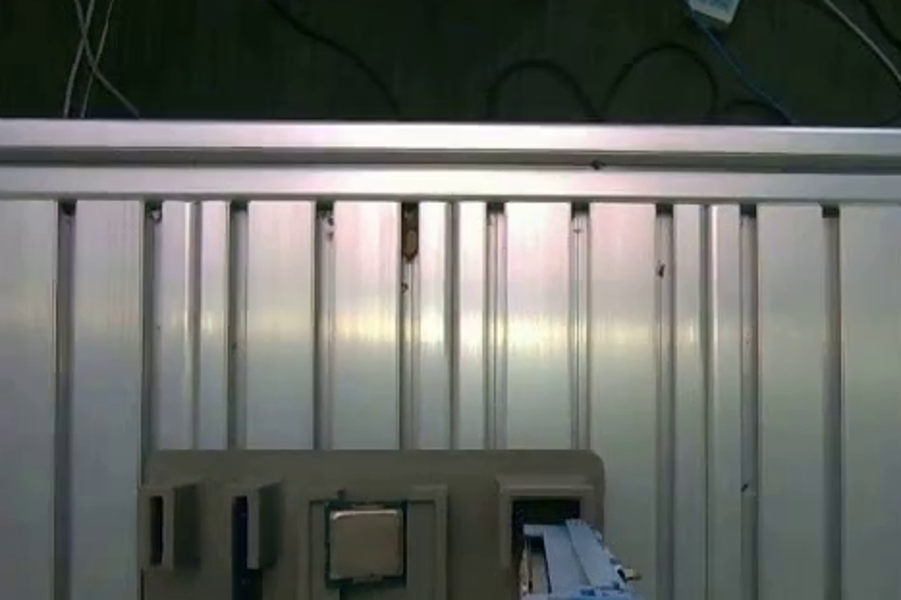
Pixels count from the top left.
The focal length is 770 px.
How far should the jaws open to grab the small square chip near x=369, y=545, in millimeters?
The small square chip near x=369, y=545: about 33 mm.
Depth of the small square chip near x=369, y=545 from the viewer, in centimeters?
Roughly 33.8 cm from the viewpoint.
